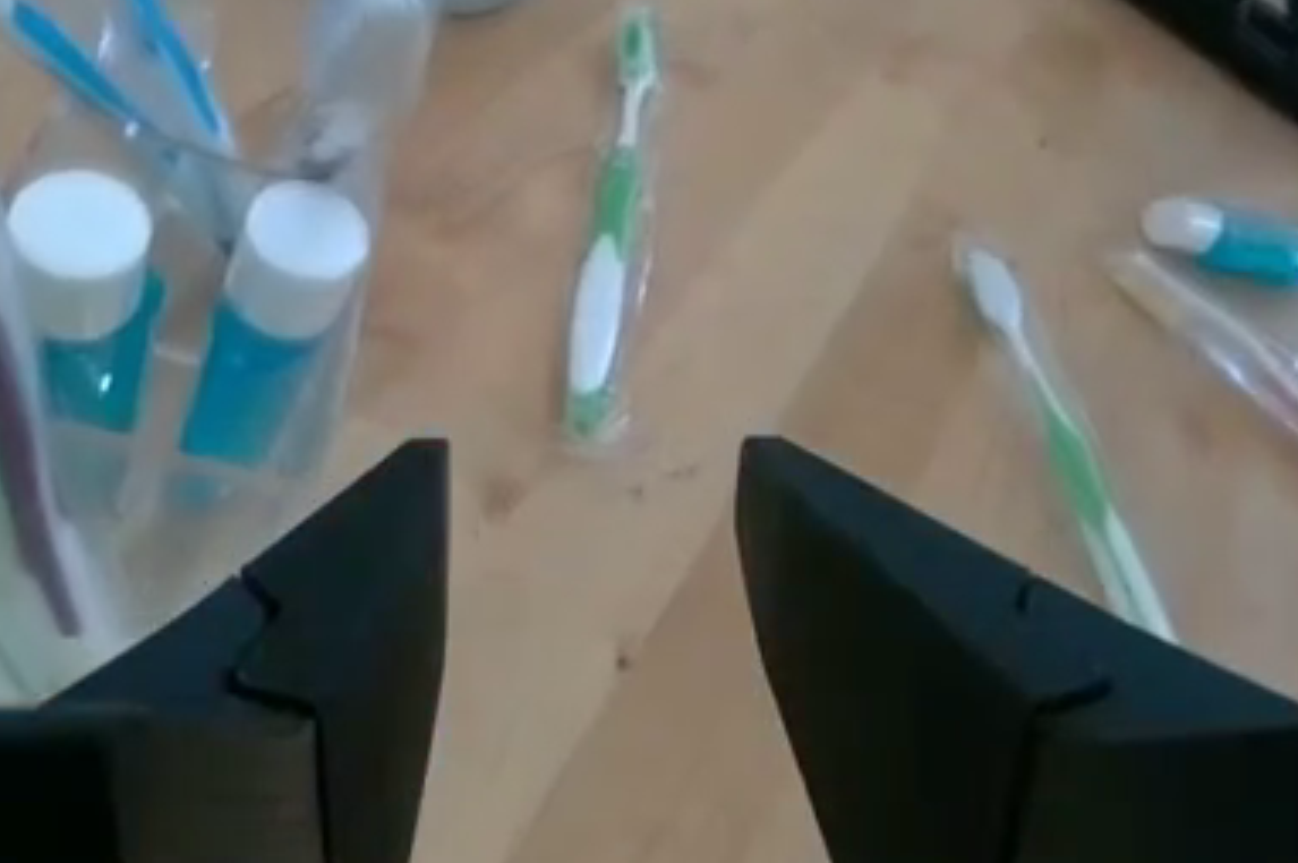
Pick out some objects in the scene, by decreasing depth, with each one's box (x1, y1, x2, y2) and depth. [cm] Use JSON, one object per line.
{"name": "green and white toothbrush", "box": [955, 241, 1176, 642], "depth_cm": 40.0}
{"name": "green and white toothbrush", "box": [564, 3, 663, 442], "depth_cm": 33.5}
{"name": "small blue toothpaste tube", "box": [180, 180, 370, 469], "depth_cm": 19.6}
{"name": "small blue toothpaste tube", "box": [7, 170, 163, 516], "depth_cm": 18.2}

